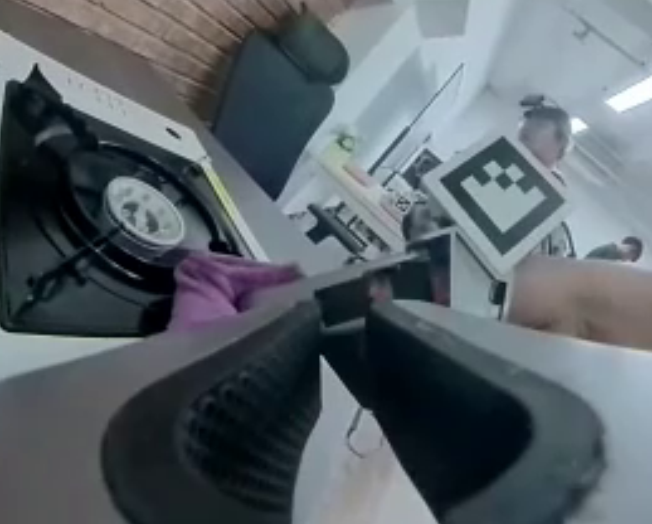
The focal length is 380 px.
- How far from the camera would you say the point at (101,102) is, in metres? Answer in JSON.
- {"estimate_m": 0.318}
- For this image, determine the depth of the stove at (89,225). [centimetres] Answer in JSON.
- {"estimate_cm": 20.9}
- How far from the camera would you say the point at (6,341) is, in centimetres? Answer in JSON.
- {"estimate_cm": 13.7}
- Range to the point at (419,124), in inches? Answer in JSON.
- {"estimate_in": 95.9}
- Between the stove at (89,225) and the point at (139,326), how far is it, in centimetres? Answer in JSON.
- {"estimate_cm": 6.6}
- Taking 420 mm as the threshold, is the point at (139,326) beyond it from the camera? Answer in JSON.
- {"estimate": false}
